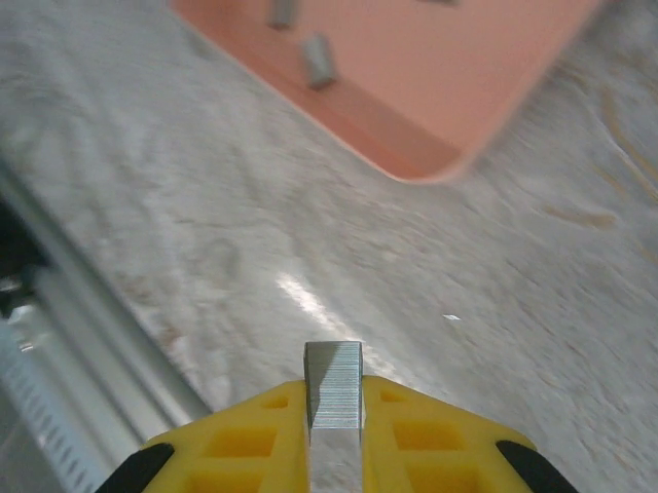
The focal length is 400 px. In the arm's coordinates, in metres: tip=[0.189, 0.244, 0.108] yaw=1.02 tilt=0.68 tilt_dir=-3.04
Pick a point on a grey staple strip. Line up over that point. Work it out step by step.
Grey staple strip: pixel (334, 385)
Spot straight below the gripper: (334, 398)
Offset right in the picture ≈ 0.003 m
Offset up in the picture ≈ 0.005 m
Picture right, in the arm's axes = (cos(yaw), sin(yaw)) = (cos(1.02), sin(1.02)) = (0.523, 0.852)
Picture up, in the arm's axes = (-sin(yaw), cos(yaw)) = (-0.852, 0.523)
Move = offset right * picture right + offset up * picture up = 0.003 * (0.523, 0.852) + 0.005 * (-0.852, 0.523) = (-0.003, 0.005) m
New position = tip + move = (0.189, 0.244) + (-0.003, 0.005) = (0.186, 0.249) m
Distance to move = sqrt((-0.003)^2 + 0.005^2) = 0.006 m
Lined up already (within 0.02 m)? 0.006 < 0.02, so yes
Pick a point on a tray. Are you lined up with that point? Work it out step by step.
Tray: pixel (432, 72)
Spot straight below the gripper: (334, 398)
Offset right in the picture ≈ 0.008 m
Offset up in the picture ≈ 0.120 m
Picture right, in the arm's axes = (cos(yaw), sin(yaw)) = (cos(1.02), sin(1.02)) = (0.523, 0.852)
Picture up, in the arm's axes = (-sin(yaw), cos(yaw)) = (-0.852, 0.523)
Move = offset right * picture right + offset up * picture up = 0.008 * (0.523, 0.852) + 0.120 * (-0.852, 0.523) = (-0.098, 0.070) m
New position = tip + move = (0.189, 0.244) + (-0.098, 0.070) = (0.091, 0.314) m
Distance to move = sqrt((-0.098)^2 + 0.070^2) = 0.120 m
Lined up (within 0.02 m)? 0.120 >= 0.02, so no
